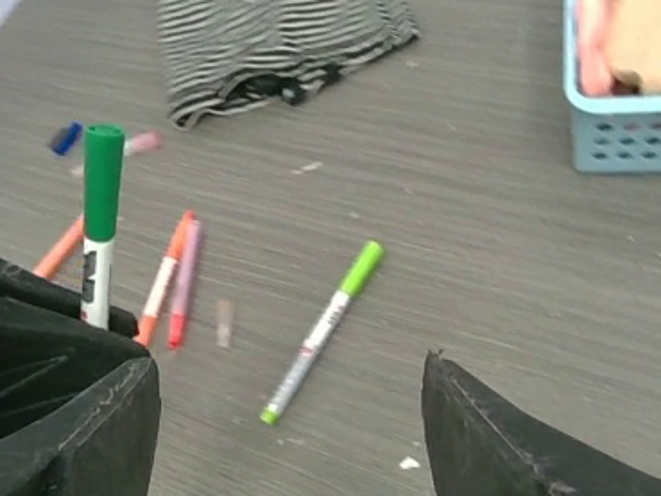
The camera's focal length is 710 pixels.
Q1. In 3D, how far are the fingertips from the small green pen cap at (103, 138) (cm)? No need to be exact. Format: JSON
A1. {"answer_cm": 11}

